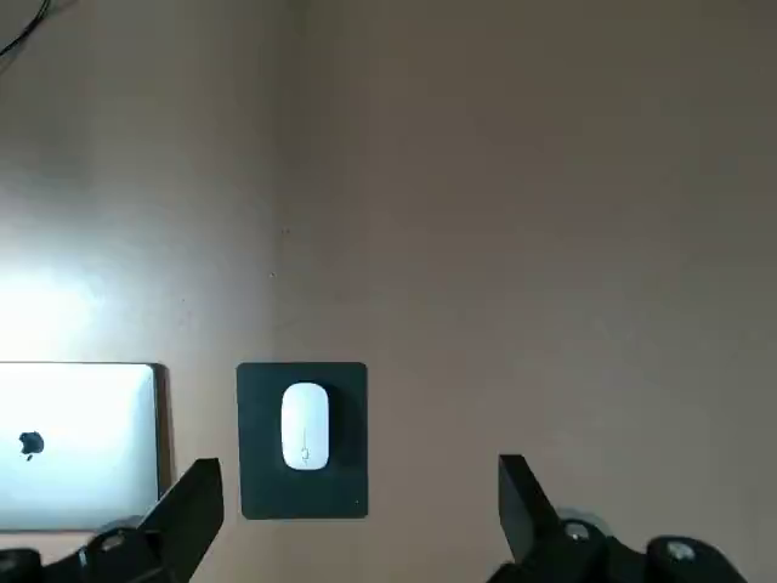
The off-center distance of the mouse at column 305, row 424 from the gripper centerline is 9 cm left.
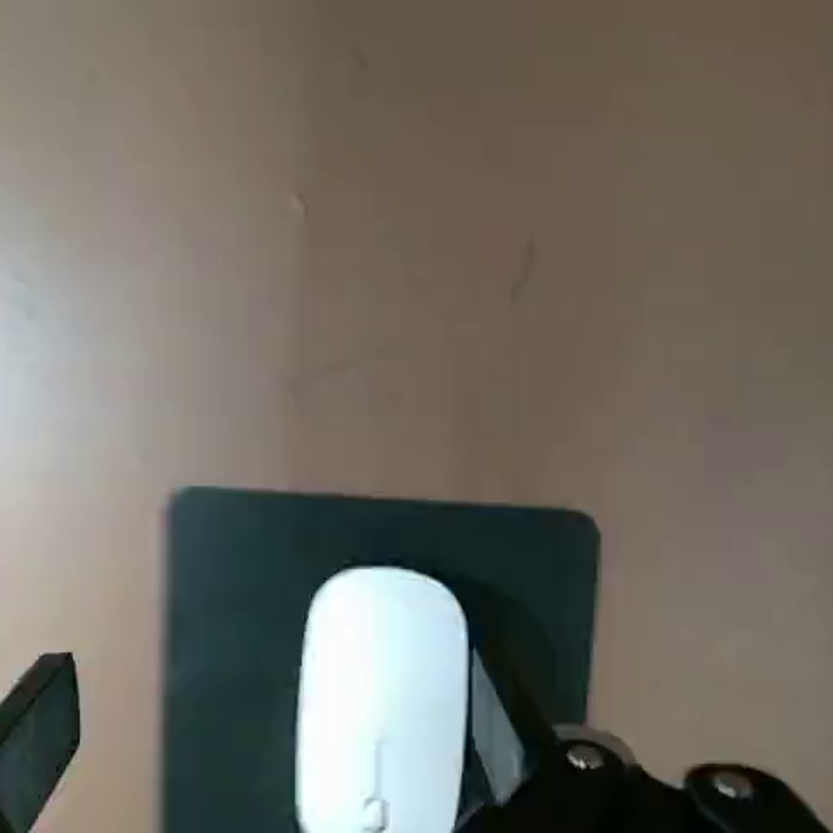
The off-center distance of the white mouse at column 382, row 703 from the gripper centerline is 3 cm right.
